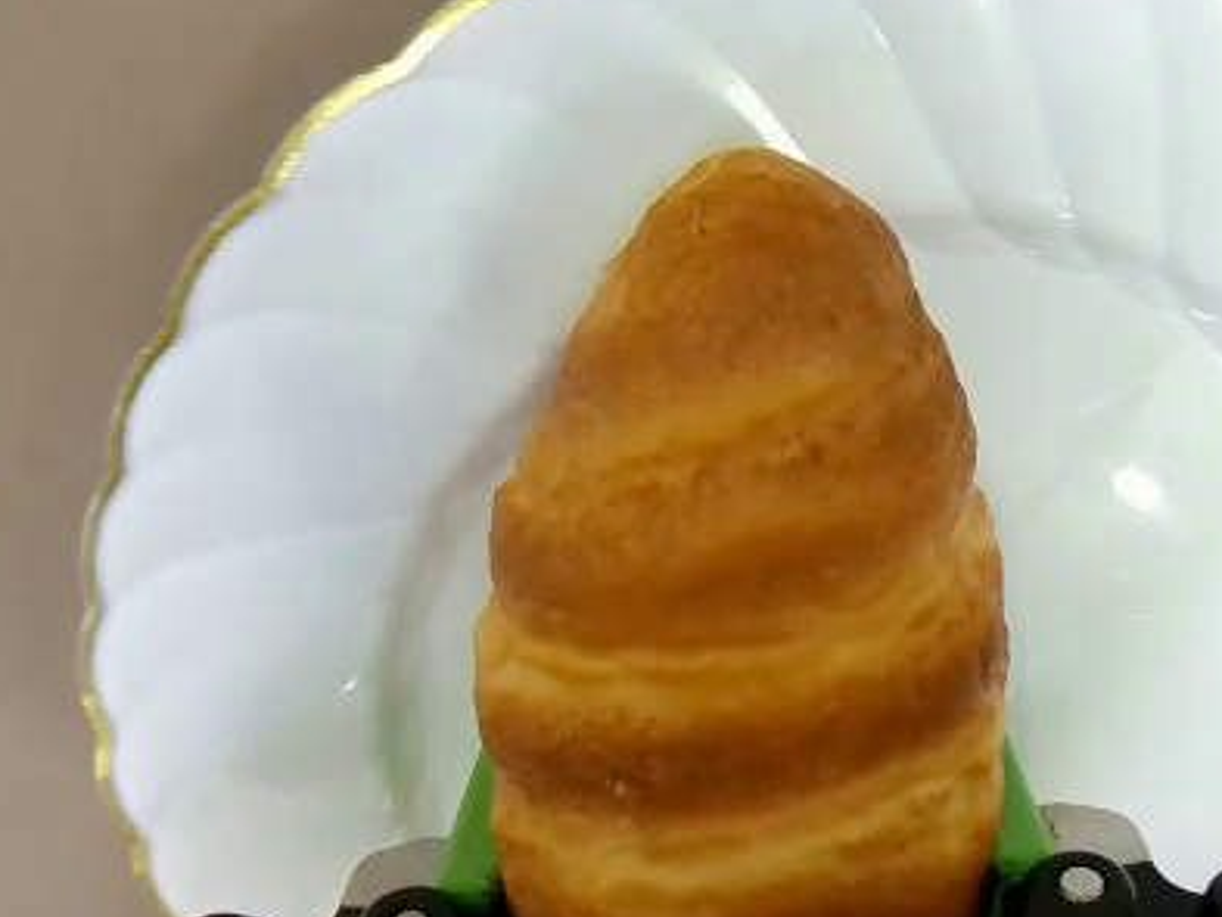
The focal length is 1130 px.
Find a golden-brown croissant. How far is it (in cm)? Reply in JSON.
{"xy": [735, 623], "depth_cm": 10.0}
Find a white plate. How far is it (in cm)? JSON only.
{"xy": [1217, 467], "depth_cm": 13.4}
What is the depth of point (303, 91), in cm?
12.2
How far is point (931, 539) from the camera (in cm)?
10.4
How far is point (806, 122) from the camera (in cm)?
11.5
